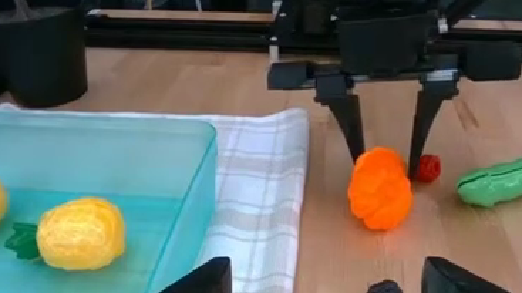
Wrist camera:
If the camera-carrying gripper advances 69 millimeters, do the fingertips travel past the point even with the yellow toy pineapple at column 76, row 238?
[A] No
[B] Yes

[A]

to line up with the yellow toy pineapple, should the gripper go left or right?
[A] left
[B] right

[A]

